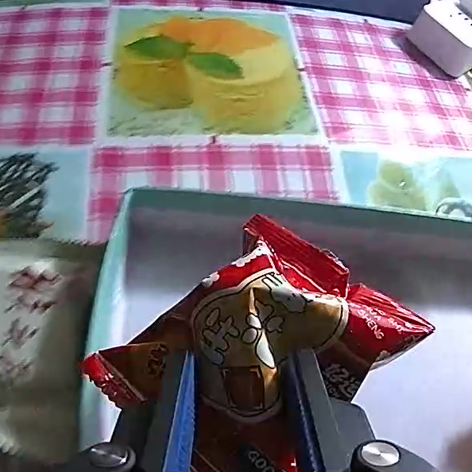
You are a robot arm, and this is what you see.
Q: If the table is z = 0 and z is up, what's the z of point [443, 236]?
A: Its height is 0.7 in.
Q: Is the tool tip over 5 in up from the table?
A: no
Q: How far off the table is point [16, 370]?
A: Its height is 0.7 in.
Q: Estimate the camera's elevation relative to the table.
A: It's 7.6 in up.
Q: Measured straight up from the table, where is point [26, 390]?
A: Its height is 0.6 in.
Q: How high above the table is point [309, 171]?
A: It's 0.0 in up.
